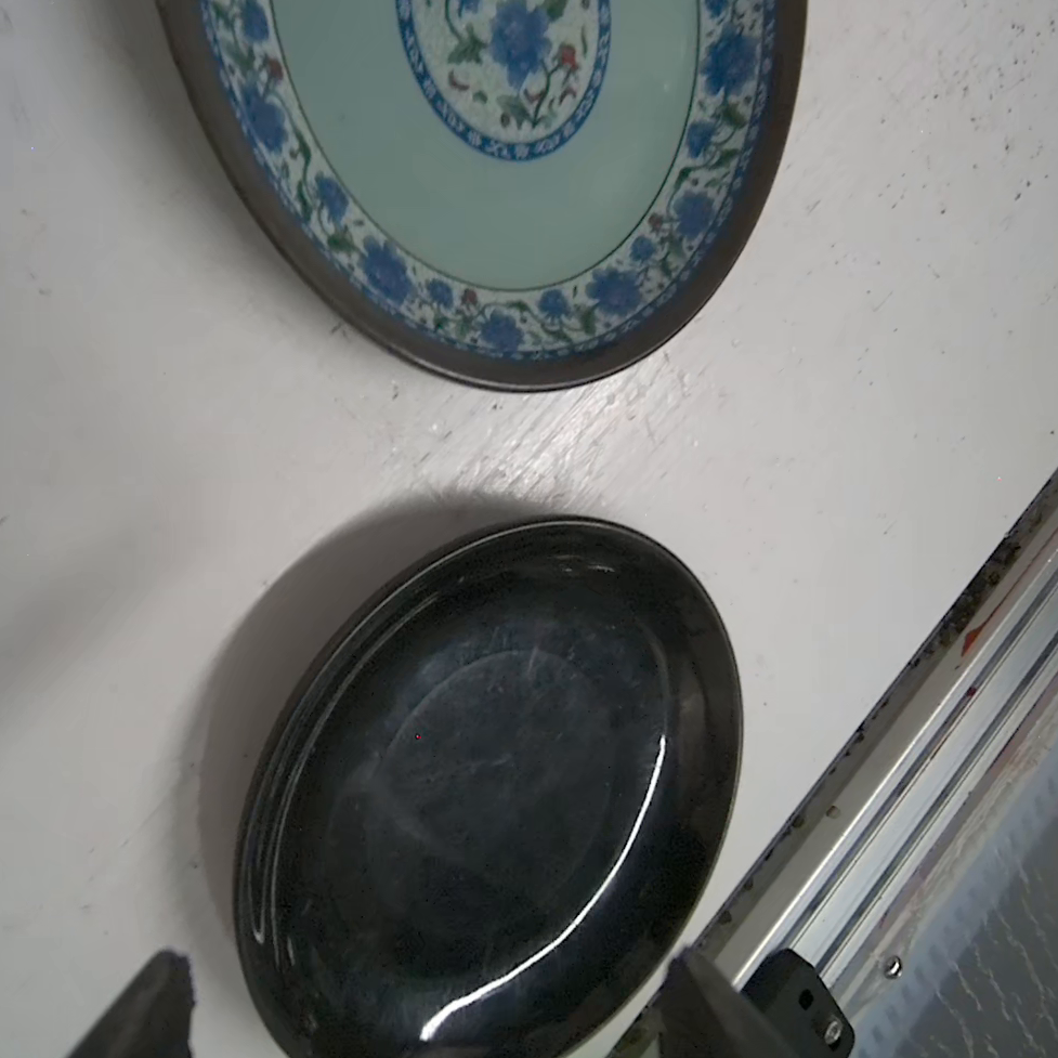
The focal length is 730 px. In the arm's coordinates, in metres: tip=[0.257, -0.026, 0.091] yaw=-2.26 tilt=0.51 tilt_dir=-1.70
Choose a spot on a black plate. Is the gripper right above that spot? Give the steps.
Black plate: pixel (491, 799)
Where the gripper would land: (283, 765)
Gap right in the image ~ 0.060 m
Gap up in the image ~ -0.028 m
Image right, in the arm's axes = (cos(yaw), sin(yaw)) = (cos(-2.26), sin(-2.26)) = (-0.636, -0.772)
Image up, in the arm's axes = (-sin(yaw), cos(yaw)) = (0.772, -0.636)
Move = gap right * image right + gap up * image up = 0.060 * (-0.636, -0.772) + (-0.028) * (0.772, -0.636) = (-0.060, -0.029) m
Target = tip + move = (0.257, -0.026) + (-0.060, -0.029) = (0.197, -0.055) m
Length of the move = sqrt((-0.060)**2 + (-0.029)**2) = 0.067 m
Lined up (within 0.02 m)? 0.067 >= 0.02, so no
